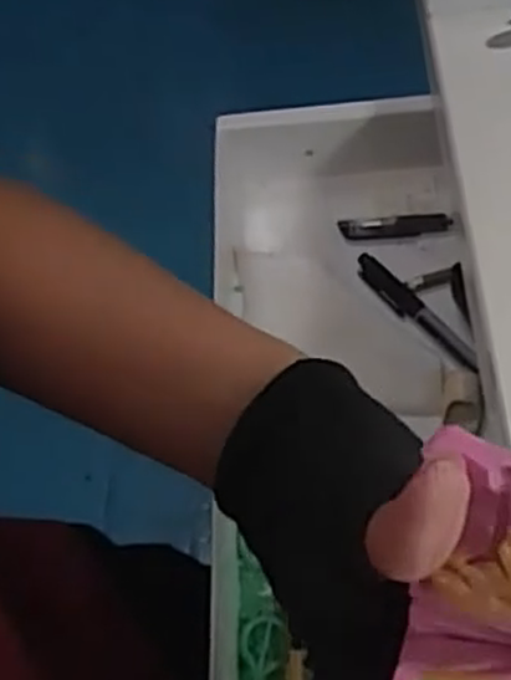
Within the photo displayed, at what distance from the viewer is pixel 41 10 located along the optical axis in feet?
5.596

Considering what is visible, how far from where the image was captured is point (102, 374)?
35.2 centimetres

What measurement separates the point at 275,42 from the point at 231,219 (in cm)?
121.9

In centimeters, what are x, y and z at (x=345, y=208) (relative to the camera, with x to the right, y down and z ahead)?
(5.4, -8.1, 54.7)

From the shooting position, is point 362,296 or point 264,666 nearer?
point 264,666

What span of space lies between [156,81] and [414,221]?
1.343 m

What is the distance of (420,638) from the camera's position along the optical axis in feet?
0.888

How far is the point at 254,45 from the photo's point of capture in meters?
1.682

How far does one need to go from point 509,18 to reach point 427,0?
0.047 m

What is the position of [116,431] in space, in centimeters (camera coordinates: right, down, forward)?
(-5.1, 3.2, 35.6)

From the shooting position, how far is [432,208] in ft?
1.767

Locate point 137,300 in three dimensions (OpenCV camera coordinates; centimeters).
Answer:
(-4.4, -1.6, 34.4)

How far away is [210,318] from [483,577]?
0.451 ft

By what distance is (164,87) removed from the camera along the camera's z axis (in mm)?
1773

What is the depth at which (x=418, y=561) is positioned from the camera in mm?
225

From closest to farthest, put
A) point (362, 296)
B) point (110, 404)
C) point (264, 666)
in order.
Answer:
point (110, 404) < point (264, 666) < point (362, 296)

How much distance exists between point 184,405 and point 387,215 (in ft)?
0.819

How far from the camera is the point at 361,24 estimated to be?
1587 mm

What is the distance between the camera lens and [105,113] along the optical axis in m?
1.821

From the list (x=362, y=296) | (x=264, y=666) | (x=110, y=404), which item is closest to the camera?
(x=110, y=404)

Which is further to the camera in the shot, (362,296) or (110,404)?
(362,296)
